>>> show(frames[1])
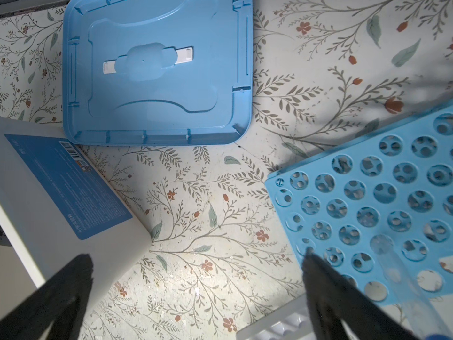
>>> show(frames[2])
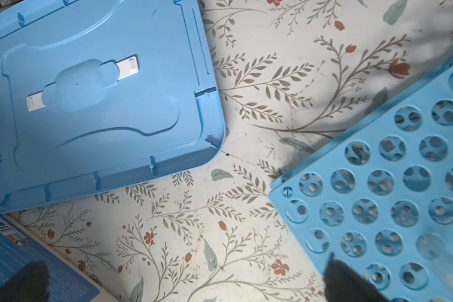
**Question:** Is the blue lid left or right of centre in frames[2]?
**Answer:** left

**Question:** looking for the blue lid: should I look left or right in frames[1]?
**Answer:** left

